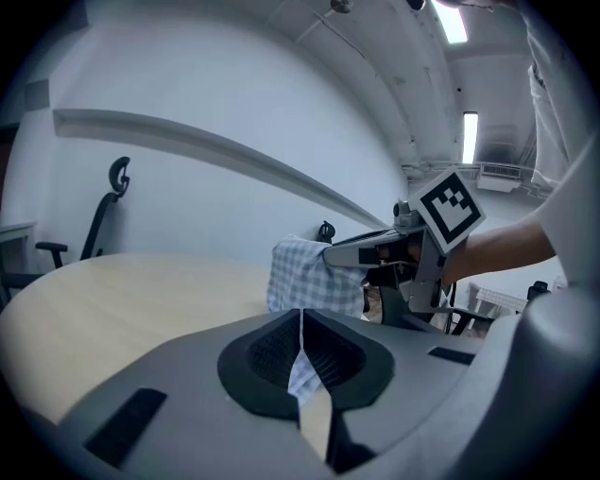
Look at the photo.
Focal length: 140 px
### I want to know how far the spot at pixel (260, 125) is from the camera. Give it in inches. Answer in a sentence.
The camera is 34.2in from the spot at pixel (260, 125).

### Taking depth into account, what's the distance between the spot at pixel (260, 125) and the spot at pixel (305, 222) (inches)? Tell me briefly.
Approximately 37.9in.

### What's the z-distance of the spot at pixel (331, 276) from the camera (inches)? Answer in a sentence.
It's about 7.3in away.

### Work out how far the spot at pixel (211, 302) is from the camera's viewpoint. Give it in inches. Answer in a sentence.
It's 12.6in away.

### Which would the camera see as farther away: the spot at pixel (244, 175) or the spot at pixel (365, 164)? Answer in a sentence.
That would be the spot at pixel (365, 164).

